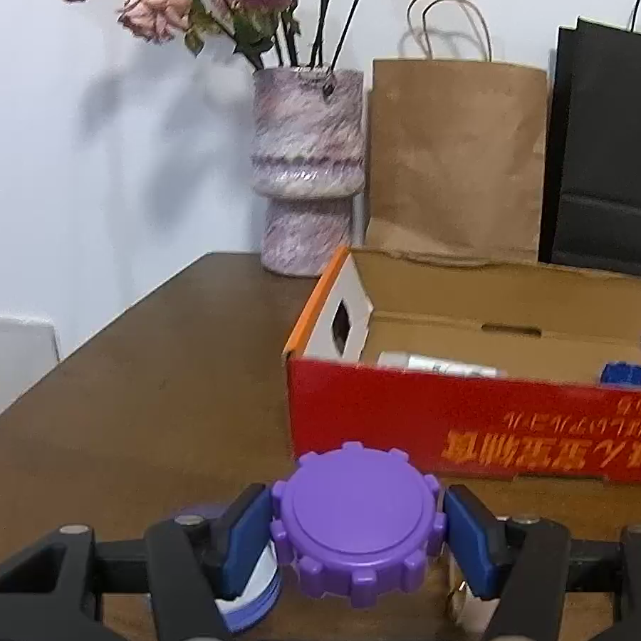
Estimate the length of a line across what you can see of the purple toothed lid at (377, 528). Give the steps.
Actual size ≈ 4.5 cm
Edges: (275, 509), (441, 540)
Size in pixels = √((441 − 275)² + (540 − 509)²) = 169 px
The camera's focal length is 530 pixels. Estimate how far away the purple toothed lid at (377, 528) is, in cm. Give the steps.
Distance from the camera = focal length × actual size / size in pixels = 530 × 4.5 / 169 = 14.1 cm
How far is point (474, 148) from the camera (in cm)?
55.2
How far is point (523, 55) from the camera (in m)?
0.55
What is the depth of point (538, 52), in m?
0.54
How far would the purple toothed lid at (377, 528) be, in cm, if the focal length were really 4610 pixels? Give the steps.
Distance from the camera = focal length × actual size / size in pixels = 4610 × 4.5 / 169 = 122.8 cm
